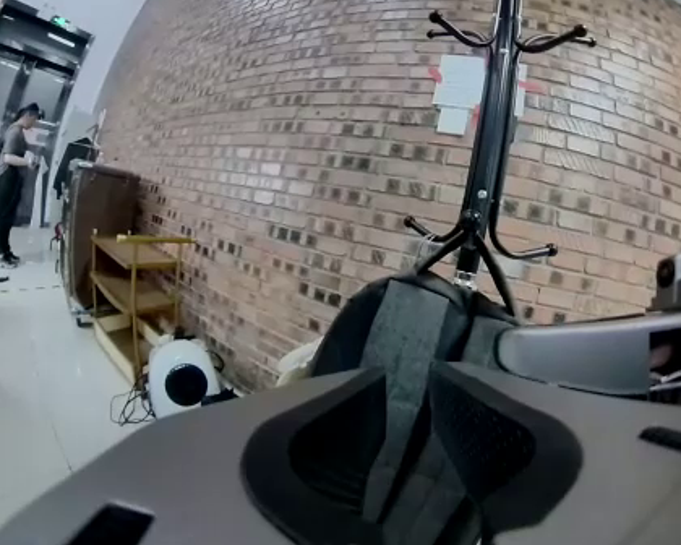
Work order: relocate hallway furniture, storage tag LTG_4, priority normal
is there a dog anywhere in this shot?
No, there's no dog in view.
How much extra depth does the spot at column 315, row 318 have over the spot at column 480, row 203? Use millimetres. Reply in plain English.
Estimated 622 millimeters.
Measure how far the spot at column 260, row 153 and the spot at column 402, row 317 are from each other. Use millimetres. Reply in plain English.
Close to 1004 millimeters.
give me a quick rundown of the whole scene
The camera looks over a grey gripper with black pads toward a brick wall, with a black stand with curved hooks and dark grey fabric in front of it. On the left there's a shiny pale floor with a shelved cart, a rounded white device with a black circle and a big brown case. A person in dark trousers stands at the far left edge.
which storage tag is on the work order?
The storage tag is LTG_4.
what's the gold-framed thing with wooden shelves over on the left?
It's a small tiered shelf cart.
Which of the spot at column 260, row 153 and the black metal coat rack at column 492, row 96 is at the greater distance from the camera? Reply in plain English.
The spot at column 260, row 153, I'd say.
